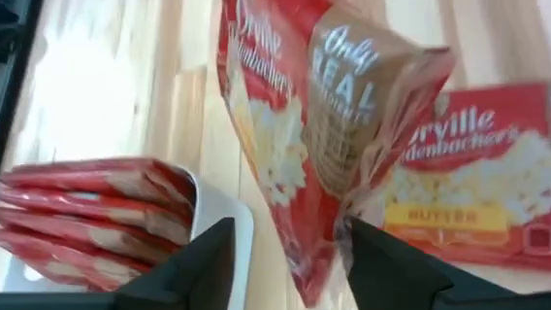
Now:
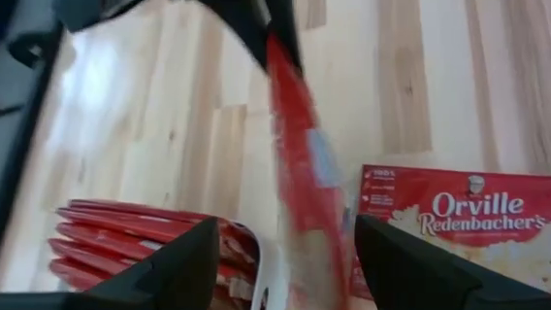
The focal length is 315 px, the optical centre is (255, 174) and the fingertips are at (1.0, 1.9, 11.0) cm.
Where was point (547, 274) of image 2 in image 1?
[523, 190]
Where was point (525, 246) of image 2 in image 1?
[497, 163]
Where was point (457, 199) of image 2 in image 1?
[422, 124]
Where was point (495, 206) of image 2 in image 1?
[462, 124]
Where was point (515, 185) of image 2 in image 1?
[484, 98]
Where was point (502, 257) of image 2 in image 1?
[472, 179]
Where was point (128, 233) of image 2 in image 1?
[60, 188]
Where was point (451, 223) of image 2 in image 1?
[416, 151]
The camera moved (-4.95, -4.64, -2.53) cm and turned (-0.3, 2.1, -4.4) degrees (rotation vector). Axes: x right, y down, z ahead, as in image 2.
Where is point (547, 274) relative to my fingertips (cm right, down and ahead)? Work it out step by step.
Same point in image 1: (523, 190)
Lens distortion: small
With the camera's turn undone = (523, 190) rotated by (0.3, -2.1, 4.4) degrees = (502, 207)
Shift in y = 207 - 274 = -67 px
Pixels from centre = 207 - 174 = 33 px
Depth = (focal length · move down - pixels from centre · move ahead) / shift = (315 · (-4.64) - 33 · (-2.53)) / (-67) = (-1461.6 - (-83.49)) / (-67) = -1378.11 / (-67) = 20.6 cm
Right of the camera ≈ 19.3 cm
Down from the camera ≈ 6.6 cm
From the fingertips = (right, down, depth) - fingertips = (19.3, 6.6, 20.6) - (1.0, 1.9, 11.0) = (18.3, 4.7, 9.6) cm
Between the fingers? no
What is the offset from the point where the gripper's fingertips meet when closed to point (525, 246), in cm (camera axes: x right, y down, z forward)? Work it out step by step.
Same point in image 1: (497, 163)
Lens distortion: small
With the camera's turn undone = (497, 163) rotated by (0.3, -2.1, 4.4) degrees = (479, 179)
Shift in y = 179 - 246 = -67 px
Pixels from centre = 179 - 174 = 5 px
Depth = (focal length · move down - pixels from centre · move ahead) / shift = (315 · (-4.64) - 5 · (-2.53)) / (-67) = (-1461.6 - (-12.65)) / (-67) = -1448.95 / (-67) = 21.6 cm
Right of the camera ≈ 18.7 cm
Down from the camera ≈ 5.0 cm
From the fingertips = (right, down, depth) - fingertips = (18.7, 5.0, 21.6) - (1.0, 1.9, 11.0) = (17.7, 3.1, 10.6) cm
Between the fingers? no
